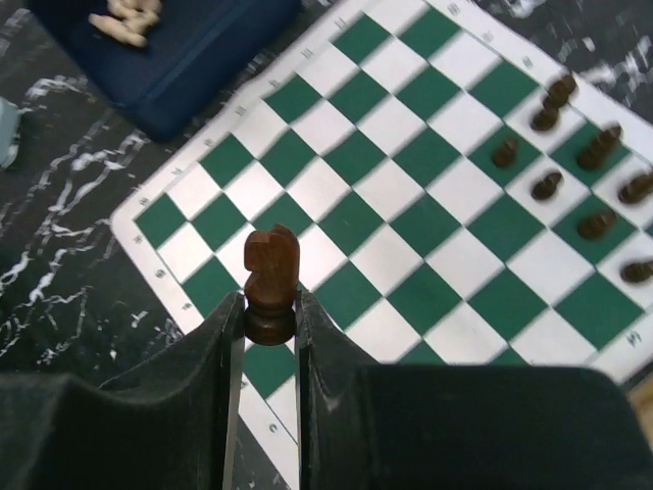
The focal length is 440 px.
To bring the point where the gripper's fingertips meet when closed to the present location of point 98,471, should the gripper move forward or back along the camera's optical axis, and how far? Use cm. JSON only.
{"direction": "back", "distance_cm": 10.9}

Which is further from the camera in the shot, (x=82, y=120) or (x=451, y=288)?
(x=82, y=120)

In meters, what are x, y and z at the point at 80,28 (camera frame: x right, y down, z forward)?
(-0.248, -0.218, 0.425)

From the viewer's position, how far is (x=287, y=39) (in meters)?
0.376

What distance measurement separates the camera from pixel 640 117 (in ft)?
1.013

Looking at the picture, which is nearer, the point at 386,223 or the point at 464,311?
the point at 464,311

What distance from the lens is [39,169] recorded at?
39.6cm

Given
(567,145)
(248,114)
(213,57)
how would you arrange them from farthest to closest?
(248,114)
(213,57)
(567,145)

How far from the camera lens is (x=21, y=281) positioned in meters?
0.370

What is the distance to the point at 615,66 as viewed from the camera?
320 millimetres

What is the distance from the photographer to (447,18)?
13.86 inches

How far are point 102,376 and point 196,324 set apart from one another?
0.294ft

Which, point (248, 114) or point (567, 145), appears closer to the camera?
point (567, 145)

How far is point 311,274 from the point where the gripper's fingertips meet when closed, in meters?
0.175

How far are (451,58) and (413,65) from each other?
0.028 meters

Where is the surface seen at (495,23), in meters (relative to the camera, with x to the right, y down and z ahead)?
(0.127, -0.166, 0.343)

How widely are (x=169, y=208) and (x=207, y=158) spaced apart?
0.171 feet

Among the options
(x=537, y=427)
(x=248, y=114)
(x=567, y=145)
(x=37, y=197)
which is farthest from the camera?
(x=37, y=197)

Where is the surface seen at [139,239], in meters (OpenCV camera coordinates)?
(-0.156, -0.005, 0.357)

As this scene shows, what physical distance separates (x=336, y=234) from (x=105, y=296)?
197 millimetres

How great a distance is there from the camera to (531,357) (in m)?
0.284

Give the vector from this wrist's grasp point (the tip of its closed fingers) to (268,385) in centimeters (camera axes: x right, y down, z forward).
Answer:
(-2.2, 8.0, 16.2)

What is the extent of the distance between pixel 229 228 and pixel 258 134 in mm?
81

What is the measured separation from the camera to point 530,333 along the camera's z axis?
287 millimetres

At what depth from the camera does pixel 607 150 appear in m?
0.281

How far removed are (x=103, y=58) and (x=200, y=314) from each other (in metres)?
0.273

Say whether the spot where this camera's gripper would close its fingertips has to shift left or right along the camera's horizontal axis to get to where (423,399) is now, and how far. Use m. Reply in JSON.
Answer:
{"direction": "right", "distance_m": 0.027}
